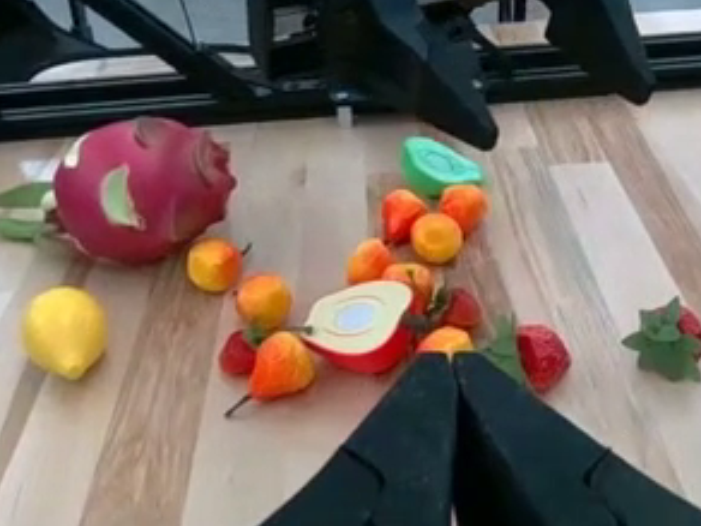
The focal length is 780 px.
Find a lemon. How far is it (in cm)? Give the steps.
Pixel: (66, 315)
Edge pixels: (63, 287), (63, 375)
Span in the image = 375 - 287 = 88 px
Physical span: about 4.7 cm
Depth = focal length * physical span / span in the image = 780 * 4.7 / 88 = 41.7 cm
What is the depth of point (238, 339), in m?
0.412
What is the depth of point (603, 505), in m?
0.063
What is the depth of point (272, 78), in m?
0.315
